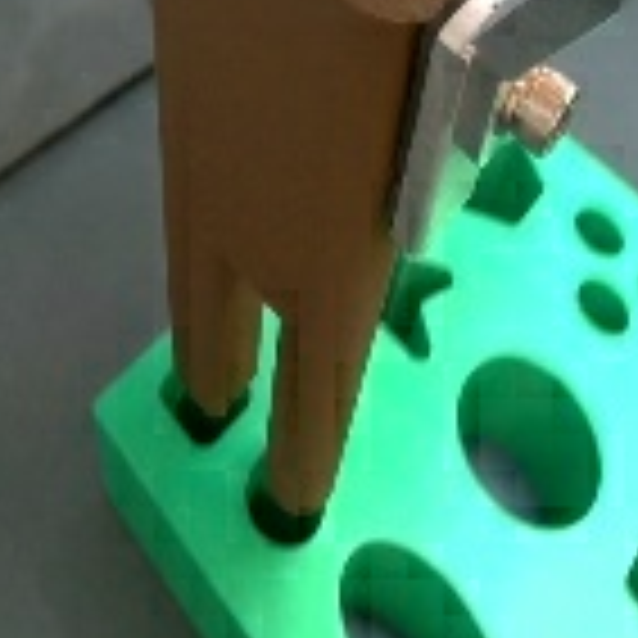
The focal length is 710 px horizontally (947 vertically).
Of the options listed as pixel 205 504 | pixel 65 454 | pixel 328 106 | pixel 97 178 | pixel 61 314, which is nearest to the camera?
pixel 328 106

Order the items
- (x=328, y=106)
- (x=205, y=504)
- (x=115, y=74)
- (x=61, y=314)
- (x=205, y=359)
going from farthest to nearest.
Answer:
(x=115, y=74) → (x=61, y=314) → (x=205, y=504) → (x=205, y=359) → (x=328, y=106)

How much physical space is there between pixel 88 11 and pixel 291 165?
27.7 cm

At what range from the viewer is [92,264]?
331 mm

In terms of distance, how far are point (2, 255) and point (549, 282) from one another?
0.25m

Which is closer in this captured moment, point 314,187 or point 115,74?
point 314,187

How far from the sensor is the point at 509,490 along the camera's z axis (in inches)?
12.26

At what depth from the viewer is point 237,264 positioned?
0.17m

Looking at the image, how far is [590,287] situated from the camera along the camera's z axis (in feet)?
1.03

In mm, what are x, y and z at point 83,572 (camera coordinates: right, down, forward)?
(-90, 72, 270)

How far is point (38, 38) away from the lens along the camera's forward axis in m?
0.35

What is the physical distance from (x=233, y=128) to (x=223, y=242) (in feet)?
0.10

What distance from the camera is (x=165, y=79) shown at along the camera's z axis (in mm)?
154

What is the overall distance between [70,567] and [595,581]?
18.7 cm

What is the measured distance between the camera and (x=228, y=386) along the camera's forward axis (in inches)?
8.80

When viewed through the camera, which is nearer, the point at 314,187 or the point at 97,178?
the point at 314,187

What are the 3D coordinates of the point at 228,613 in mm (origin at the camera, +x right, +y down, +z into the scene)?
(-29, 69, 229)

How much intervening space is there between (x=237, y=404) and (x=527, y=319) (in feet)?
0.39

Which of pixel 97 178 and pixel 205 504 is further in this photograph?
pixel 97 178

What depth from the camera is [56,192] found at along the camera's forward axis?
0.35 m

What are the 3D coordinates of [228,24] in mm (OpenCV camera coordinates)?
(-17, -42, 131)

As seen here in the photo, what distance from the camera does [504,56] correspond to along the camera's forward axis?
10.7cm

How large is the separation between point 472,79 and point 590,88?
14.97 inches
